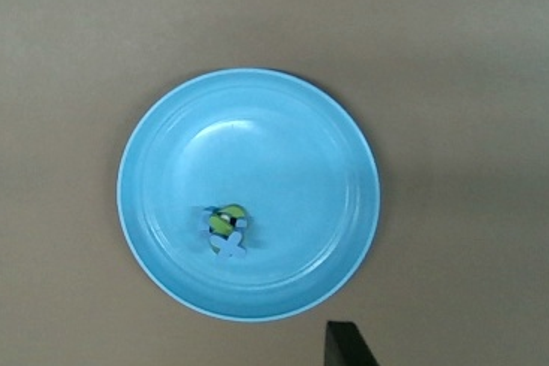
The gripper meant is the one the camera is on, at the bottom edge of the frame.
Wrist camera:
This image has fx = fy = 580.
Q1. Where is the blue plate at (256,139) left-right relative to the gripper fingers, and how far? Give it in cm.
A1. Right by 6.2 centimeters.

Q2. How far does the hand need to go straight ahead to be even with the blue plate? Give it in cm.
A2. 30.2 centimeters.

